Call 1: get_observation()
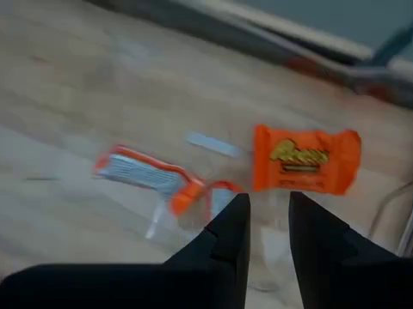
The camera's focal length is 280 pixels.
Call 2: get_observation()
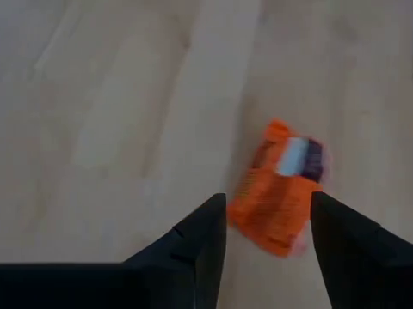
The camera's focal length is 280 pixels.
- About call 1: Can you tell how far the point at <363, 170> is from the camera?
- Its depth is about 22.0 cm.
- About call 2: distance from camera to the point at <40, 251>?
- It's 15.3 cm away.
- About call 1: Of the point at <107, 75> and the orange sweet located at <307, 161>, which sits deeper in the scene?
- That would be the point at <107, 75>.
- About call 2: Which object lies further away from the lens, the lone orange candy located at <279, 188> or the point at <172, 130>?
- The point at <172, 130> is more distant.
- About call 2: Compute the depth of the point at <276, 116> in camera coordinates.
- That's 18.7 cm.
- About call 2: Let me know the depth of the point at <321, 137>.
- About 18.1 cm from the camera.
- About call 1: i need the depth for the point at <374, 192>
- I'd estimate 21.7 cm.
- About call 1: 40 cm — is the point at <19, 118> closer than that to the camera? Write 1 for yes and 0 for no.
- 1
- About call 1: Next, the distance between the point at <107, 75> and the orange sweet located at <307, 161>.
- roughly 18.3 cm
